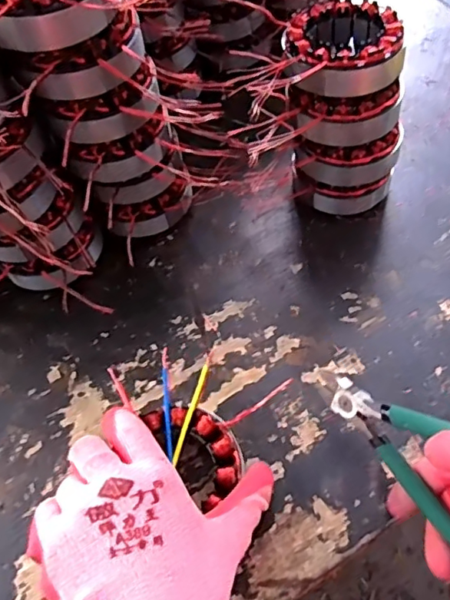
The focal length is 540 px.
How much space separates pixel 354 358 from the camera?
0.401 m

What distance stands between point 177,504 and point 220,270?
0.218 meters

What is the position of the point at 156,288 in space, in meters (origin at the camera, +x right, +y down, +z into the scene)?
(-0.056, -0.010, 0.451)

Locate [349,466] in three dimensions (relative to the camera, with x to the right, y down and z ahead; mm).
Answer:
(84, 111, 364)

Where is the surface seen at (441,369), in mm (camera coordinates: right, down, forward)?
(159, 50, 390)

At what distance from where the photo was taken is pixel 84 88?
13.59 inches

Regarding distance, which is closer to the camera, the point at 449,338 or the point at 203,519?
the point at 203,519

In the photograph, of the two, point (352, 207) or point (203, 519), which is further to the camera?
point (352, 207)

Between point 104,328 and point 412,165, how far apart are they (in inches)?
12.33

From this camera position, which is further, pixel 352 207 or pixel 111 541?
pixel 352 207

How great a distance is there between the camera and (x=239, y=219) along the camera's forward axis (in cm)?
48.4

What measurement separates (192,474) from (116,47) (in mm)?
280

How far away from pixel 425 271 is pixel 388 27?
0.629ft

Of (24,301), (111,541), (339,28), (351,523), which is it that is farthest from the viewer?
(24,301)

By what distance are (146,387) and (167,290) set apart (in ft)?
0.276

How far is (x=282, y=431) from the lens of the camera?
380 millimetres

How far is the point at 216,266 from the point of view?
459mm

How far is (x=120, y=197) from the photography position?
0.433 metres

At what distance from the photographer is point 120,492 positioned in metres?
0.278

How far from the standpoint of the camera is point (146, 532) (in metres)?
0.265

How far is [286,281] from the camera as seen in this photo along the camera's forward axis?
44.2 centimetres

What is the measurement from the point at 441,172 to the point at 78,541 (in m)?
0.416

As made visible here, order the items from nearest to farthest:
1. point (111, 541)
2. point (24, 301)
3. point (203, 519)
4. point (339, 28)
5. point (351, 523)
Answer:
point (111, 541), point (203, 519), point (351, 523), point (339, 28), point (24, 301)
